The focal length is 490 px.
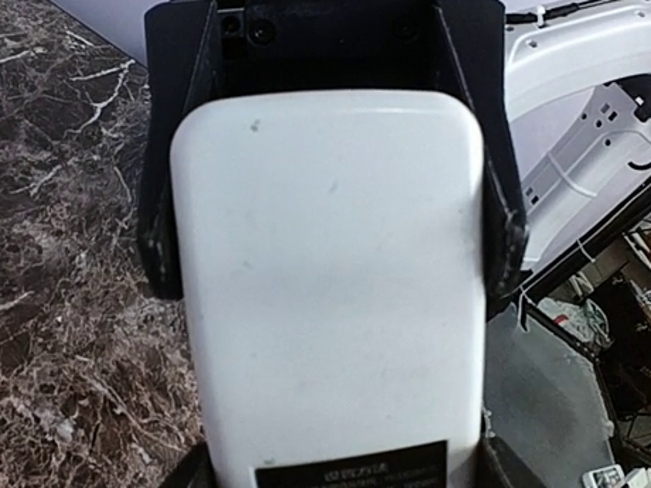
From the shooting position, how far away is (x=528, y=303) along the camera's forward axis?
77.6 centimetres

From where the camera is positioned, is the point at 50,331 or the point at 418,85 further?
the point at 50,331

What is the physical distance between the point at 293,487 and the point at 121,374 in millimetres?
251

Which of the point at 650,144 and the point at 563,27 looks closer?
the point at 563,27

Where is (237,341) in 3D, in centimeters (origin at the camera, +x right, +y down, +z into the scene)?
(-1.5, 1.7, 8.1)

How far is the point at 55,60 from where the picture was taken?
44.3cm

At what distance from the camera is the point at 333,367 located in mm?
83

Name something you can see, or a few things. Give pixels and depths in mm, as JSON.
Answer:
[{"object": "white remote control", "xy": [330, 292], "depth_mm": 82}]

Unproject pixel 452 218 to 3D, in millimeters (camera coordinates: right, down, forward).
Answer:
(22, -4, 83)

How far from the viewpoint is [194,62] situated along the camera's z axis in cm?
10.0

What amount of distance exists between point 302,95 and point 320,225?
0.022 m

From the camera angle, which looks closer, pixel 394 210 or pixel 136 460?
pixel 394 210

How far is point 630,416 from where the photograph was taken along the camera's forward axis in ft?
9.029

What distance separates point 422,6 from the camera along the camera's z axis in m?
0.120

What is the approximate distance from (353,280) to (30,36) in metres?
0.537

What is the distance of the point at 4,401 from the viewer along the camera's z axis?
23.2 centimetres

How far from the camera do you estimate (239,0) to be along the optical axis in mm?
127

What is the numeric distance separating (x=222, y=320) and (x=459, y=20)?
0.290ft
